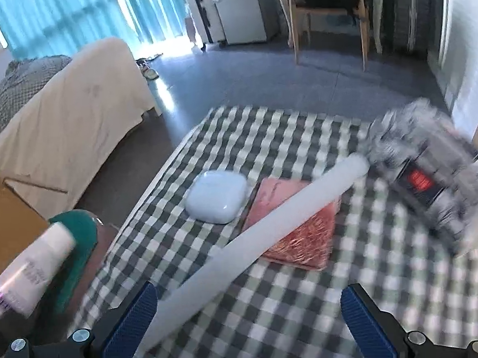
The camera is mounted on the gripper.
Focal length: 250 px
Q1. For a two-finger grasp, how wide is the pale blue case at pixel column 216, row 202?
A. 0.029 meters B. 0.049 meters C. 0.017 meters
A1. B

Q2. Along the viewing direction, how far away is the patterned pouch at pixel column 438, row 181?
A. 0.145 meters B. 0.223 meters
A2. A

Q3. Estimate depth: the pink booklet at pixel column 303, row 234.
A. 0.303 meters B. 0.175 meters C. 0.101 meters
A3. B

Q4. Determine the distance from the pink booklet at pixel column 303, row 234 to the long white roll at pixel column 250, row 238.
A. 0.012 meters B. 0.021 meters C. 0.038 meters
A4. C

